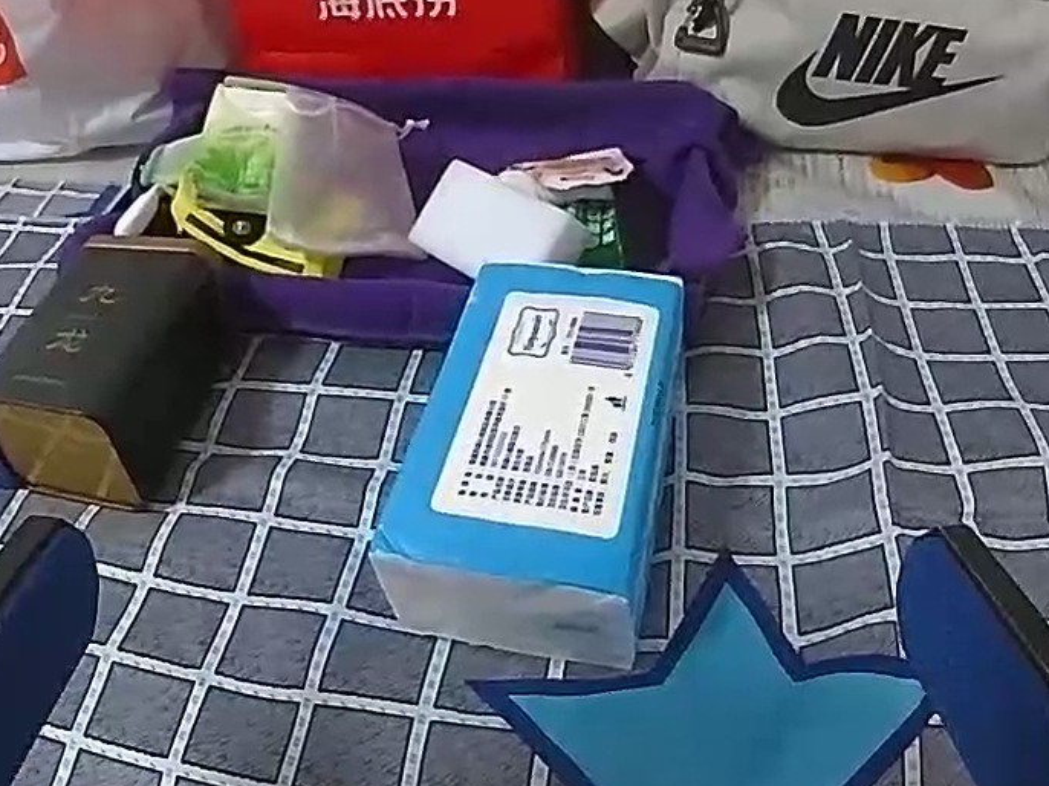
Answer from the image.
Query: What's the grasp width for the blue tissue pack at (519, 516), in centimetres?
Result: about 9.2 centimetres
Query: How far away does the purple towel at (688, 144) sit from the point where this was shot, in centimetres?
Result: about 52.4 centimetres
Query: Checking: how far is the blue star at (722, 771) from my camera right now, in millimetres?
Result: about 274 millimetres
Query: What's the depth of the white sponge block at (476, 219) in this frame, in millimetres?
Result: about 468 millimetres
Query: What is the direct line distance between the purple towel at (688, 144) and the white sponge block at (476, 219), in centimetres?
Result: about 13.8 centimetres
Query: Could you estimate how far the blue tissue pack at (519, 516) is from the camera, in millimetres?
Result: about 306 millimetres
